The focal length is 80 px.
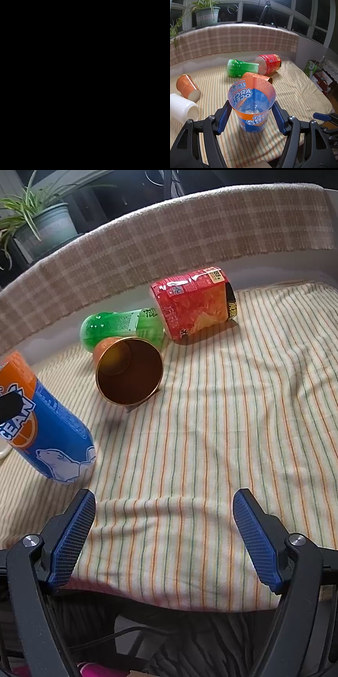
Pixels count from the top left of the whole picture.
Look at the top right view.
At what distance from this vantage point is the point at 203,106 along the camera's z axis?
19.9cm

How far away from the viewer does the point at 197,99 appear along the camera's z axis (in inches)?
8.10

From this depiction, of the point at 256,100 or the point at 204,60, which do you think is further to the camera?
the point at 204,60

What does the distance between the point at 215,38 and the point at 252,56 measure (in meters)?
0.207

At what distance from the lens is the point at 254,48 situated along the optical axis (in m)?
0.373

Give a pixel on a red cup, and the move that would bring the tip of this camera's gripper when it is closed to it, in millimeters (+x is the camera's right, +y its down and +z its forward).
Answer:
[268, 64], offset (56, -101, 151)

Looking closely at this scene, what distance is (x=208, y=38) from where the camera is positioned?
0.837ft

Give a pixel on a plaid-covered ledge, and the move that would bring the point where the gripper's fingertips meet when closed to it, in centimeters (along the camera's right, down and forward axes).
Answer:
[225,41], offset (-11.9, -21.6, 16.4)

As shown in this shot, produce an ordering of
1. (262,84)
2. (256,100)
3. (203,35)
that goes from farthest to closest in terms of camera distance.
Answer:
(203,35), (256,100), (262,84)

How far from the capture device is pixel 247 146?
5.67 inches

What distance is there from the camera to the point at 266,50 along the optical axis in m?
0.407

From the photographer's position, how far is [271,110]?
222mm

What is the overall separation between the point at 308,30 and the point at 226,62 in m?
1.974

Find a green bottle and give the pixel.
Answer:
(240, 68)

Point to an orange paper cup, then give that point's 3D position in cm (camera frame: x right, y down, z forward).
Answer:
(188,88), at (-19.3, 1.4, 17.3)

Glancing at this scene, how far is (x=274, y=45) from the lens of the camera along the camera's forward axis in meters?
0.396

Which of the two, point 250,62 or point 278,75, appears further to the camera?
point 250,62

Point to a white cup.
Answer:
[181, 108]

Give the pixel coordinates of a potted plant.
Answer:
[207,14]

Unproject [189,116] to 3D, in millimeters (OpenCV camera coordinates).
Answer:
(-148, 79, 128)

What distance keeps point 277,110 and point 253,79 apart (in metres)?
0.064

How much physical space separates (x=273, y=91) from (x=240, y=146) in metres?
0.150

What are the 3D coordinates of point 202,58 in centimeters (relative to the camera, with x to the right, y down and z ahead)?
(-24.7, -11.8, 30.7)
